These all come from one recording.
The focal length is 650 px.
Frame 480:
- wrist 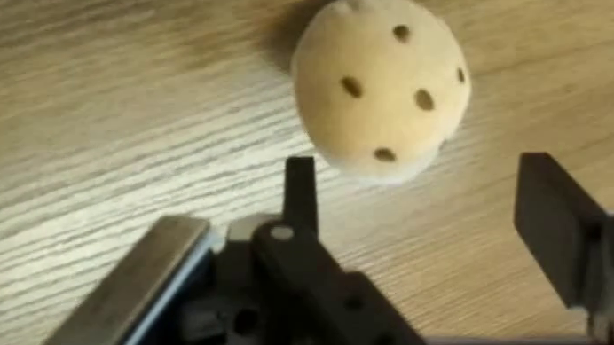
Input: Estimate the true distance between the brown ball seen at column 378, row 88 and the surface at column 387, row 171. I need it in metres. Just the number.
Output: 0.023
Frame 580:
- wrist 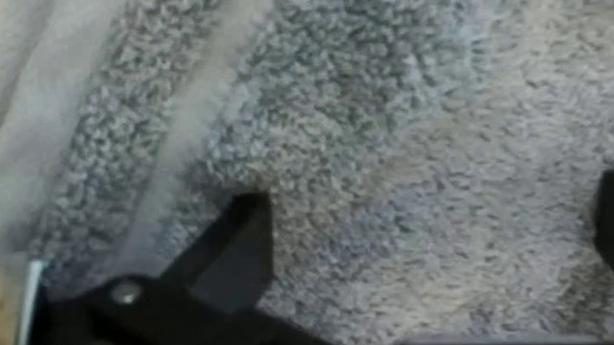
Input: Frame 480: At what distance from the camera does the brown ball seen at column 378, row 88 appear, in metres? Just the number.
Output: 0.149
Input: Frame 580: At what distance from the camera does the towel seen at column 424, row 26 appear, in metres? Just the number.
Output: 0.142
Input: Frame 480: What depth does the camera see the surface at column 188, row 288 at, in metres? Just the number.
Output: 0.112
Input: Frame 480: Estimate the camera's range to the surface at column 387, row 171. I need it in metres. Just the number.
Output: 0.161
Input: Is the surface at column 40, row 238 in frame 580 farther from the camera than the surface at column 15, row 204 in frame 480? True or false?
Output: False.
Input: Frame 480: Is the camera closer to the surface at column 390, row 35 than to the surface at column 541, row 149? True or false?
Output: True.
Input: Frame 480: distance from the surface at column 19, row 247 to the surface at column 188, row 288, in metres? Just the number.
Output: 0.091
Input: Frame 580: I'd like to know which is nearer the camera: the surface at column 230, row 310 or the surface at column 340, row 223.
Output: surface at column 230, row 310
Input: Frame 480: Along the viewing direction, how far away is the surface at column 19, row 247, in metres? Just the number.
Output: 0.181
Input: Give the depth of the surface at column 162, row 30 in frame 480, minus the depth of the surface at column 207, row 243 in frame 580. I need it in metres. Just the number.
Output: 0.031
